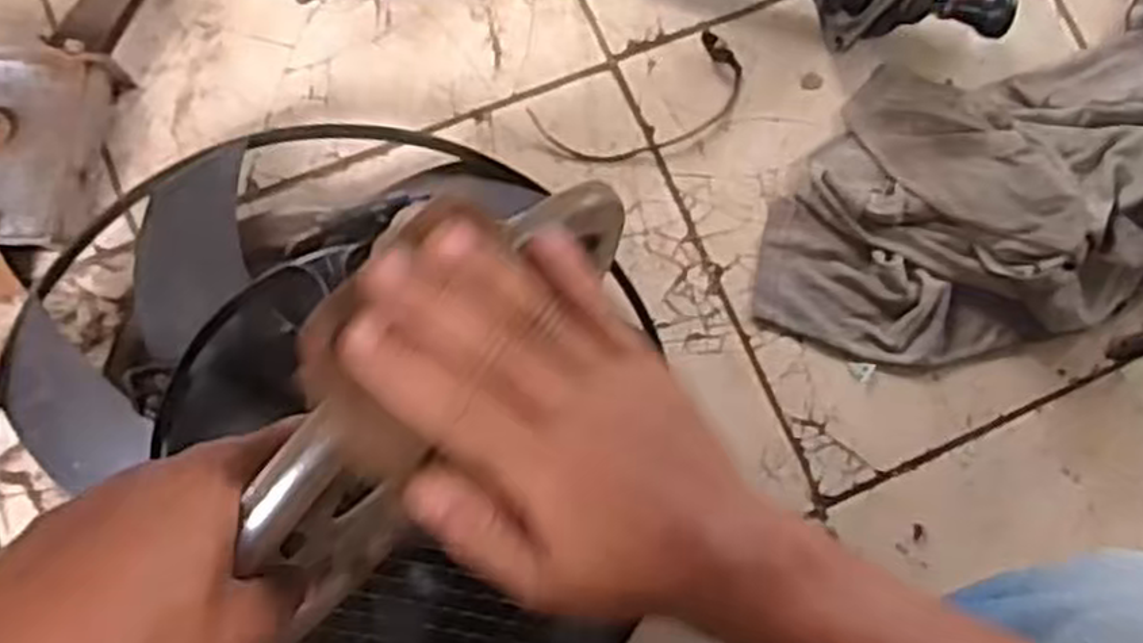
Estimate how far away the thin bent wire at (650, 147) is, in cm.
87.2
